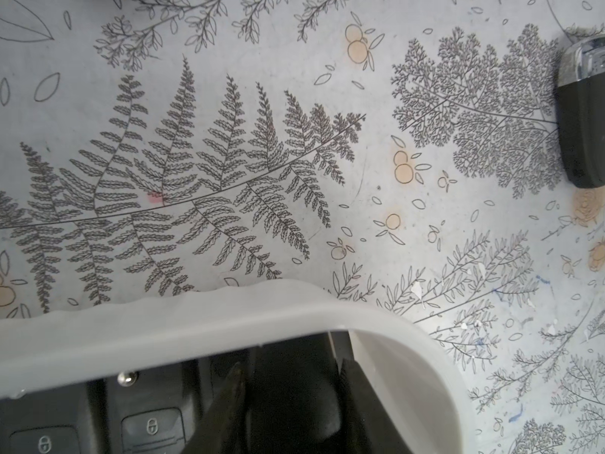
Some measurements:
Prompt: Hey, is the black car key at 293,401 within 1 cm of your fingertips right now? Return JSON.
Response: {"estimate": false}

